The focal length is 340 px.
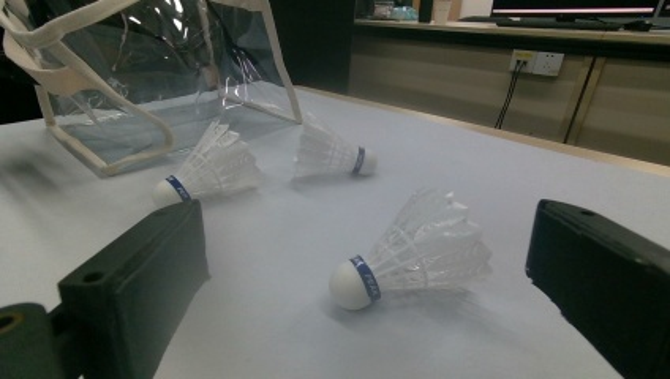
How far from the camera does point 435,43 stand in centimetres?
154.2

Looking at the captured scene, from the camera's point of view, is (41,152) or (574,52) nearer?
(41,152)

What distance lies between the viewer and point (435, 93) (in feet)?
5.35

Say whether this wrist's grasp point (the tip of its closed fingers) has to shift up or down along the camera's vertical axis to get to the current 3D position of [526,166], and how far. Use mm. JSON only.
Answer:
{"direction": "up", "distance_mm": 30}

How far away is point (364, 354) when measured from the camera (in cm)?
16.1

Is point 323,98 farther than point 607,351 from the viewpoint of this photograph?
Yes

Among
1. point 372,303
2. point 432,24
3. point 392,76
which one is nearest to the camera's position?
point 372,303

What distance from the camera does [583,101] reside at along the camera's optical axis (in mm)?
1286

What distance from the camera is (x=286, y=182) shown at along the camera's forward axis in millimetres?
317

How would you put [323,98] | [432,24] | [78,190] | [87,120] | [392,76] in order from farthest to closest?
[392,76] → [432,24] → [323,98] → [87,120] → [78,190]

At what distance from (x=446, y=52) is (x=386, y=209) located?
1.47 meters

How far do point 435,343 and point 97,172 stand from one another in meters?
0.33

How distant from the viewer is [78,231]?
24.5 cm

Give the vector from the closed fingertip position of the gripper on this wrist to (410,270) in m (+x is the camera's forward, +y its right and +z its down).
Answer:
(0.066, 0.030, 0.036)

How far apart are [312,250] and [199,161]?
12.0cm

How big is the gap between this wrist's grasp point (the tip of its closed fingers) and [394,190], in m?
0.20

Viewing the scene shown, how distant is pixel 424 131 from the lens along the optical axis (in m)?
0.45

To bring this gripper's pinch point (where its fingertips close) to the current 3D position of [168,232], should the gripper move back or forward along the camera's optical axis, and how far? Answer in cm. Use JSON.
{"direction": "back", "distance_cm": 4.3}

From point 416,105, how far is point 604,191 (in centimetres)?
147.2

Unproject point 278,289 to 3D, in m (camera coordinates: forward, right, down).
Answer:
(0.198, -0.032, 0.058)

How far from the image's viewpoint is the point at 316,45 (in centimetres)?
115.8

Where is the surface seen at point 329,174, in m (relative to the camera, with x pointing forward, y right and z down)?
(0.334, -0.005, -0.014)

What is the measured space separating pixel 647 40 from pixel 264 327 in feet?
4.97

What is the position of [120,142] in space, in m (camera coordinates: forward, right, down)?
(0.385, -0.241, -0.052)

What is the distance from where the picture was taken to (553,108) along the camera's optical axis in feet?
4.45

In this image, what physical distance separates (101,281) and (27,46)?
0.947ft

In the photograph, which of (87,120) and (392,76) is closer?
(87,120)
